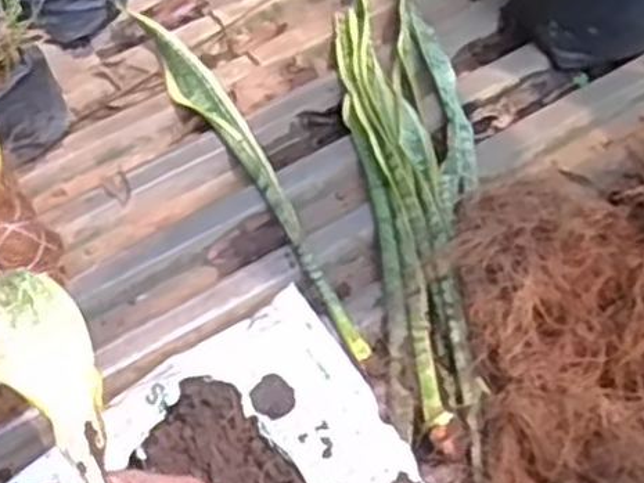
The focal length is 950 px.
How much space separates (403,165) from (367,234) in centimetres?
7.5

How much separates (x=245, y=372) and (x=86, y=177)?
0.331 m

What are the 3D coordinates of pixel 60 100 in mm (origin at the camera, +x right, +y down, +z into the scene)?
(-278, -150, 982)

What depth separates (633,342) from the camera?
788mm

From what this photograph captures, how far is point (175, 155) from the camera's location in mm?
973

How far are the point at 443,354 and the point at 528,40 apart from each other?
16.21 inches

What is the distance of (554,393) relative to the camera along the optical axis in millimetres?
733

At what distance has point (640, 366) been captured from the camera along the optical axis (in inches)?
30.41

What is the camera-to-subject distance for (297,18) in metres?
1.108

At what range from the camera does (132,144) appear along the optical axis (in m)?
0.993

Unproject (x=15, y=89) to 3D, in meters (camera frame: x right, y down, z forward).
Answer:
(-0.291, -0.144, 0.876)

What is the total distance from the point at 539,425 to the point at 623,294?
0.558 feet

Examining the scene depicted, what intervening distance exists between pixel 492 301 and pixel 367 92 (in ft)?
0.988

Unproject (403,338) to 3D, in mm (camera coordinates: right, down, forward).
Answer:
(69, 82, 834)

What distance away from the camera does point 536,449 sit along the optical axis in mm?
715

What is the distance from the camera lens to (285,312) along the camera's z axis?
832mm

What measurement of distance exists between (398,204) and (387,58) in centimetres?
20.0

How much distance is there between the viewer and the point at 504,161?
1.001m
